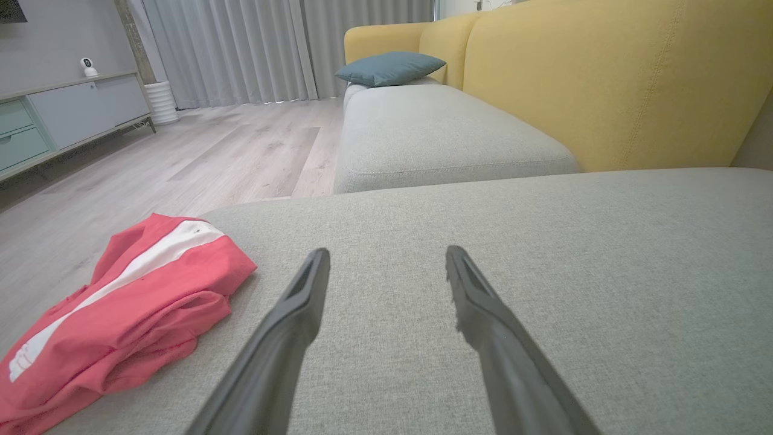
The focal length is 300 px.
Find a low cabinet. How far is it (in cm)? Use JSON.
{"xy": [60, 114], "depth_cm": 165.3}
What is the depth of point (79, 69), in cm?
210.3
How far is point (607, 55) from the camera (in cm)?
59.9
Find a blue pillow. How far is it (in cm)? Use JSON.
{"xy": [389, 66], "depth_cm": 157.2}
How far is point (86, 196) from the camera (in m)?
1.44
